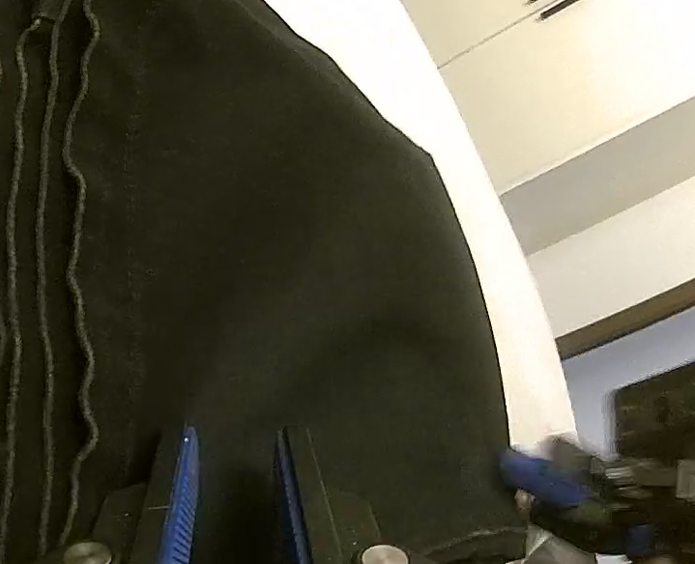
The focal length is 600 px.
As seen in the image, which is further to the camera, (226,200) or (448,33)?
(448,33)

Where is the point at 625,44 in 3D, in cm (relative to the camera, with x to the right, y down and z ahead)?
(77.2, -62.6, 138.9)

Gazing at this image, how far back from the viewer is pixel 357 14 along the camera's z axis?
0.548 m

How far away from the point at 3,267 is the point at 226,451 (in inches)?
2.50

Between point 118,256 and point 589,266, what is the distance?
1.846 metres

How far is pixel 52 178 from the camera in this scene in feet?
0.400

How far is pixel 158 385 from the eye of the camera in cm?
12.3

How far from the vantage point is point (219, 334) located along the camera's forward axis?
0.461ft

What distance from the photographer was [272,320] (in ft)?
0.502

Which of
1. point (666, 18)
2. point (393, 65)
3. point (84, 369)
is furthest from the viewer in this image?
point (666, 18)

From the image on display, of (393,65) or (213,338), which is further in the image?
(393,65)

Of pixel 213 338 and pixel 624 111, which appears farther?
pixel 624 111

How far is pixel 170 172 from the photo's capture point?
148 millimetres

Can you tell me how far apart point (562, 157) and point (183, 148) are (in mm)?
1471

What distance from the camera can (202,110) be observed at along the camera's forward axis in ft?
0.528

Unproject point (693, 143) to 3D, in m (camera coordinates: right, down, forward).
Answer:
(1.006, -0.391, 1.465)

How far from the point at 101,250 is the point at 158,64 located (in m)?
0.063

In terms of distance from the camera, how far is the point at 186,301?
0.138 metres

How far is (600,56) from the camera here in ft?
4.657

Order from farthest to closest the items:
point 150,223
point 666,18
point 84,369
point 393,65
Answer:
point 666,18, point 393,65, point 150,223, point 84,369

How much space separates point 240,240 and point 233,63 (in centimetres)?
6.0

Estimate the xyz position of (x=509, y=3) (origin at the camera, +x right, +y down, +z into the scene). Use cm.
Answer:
(49.4, -78.9, 153.8)

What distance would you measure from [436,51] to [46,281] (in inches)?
66.84
